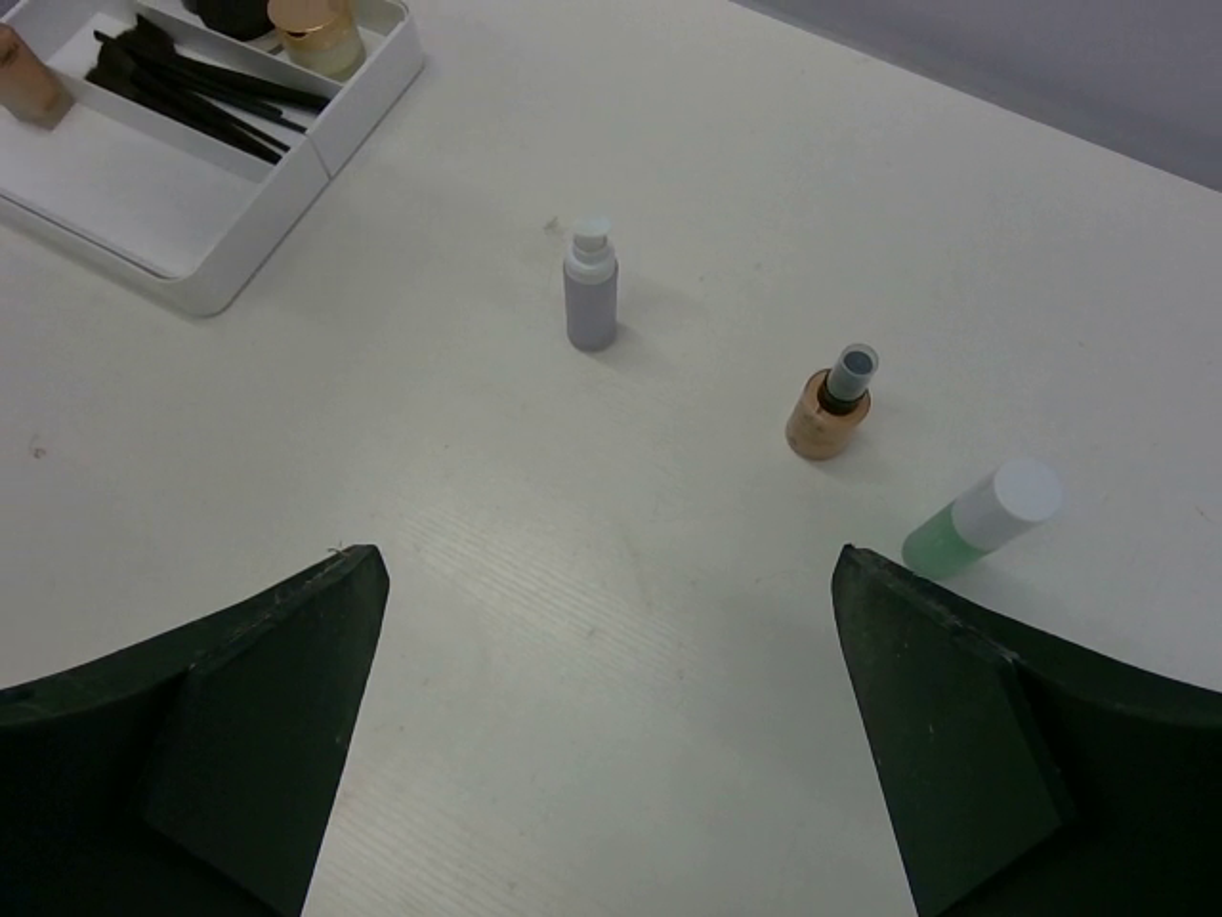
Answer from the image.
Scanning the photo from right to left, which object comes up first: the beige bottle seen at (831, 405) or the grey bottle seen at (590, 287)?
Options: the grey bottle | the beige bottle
the beige bottle
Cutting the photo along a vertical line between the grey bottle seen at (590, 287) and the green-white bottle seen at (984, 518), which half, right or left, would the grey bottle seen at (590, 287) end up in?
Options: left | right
left
